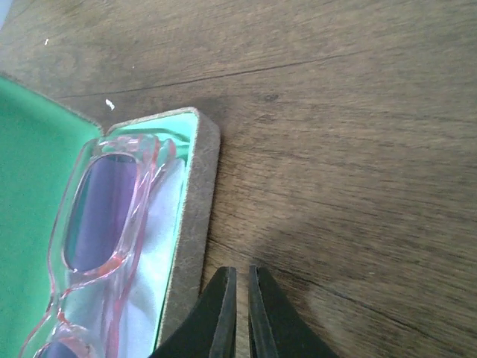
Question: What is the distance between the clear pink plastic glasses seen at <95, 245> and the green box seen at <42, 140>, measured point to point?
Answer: Going straight from the clear pink plastic glasses seen at <95, 245> to the green box seen at <42, 140> covers 5.0 centimeters.

